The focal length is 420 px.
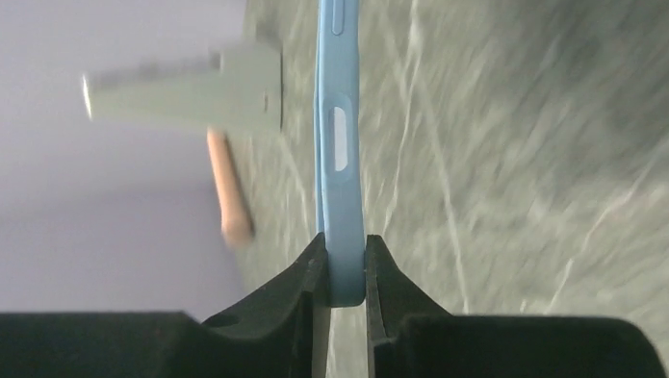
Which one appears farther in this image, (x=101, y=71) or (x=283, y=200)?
(x=101, y=71)

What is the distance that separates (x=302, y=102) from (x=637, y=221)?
34.2 centimetres

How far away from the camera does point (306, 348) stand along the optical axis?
3.34 inches

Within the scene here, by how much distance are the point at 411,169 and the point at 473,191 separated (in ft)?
0.20

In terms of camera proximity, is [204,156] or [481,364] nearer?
[481,364]

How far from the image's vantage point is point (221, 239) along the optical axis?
96.6cm

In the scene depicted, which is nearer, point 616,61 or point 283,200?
point 616,61

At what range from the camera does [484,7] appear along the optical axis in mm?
219

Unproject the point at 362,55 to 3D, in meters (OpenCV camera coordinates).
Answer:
(0.023, -0.107, 0.333)

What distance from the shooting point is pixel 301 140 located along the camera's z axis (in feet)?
1.54

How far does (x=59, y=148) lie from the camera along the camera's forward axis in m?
0.73

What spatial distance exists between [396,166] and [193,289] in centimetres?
71.3

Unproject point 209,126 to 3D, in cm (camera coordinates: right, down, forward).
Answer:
(-14.1, -7.1, 48.5)

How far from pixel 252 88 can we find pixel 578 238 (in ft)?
1.26

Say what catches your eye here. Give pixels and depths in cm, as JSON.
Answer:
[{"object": "case", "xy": [340, 143], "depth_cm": 12.9}, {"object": "cone", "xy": [191, 88], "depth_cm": 45.9}]

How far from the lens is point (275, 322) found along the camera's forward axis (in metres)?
0.07

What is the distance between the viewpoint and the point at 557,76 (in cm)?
18.8

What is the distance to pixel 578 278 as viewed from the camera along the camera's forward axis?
196 millimetres
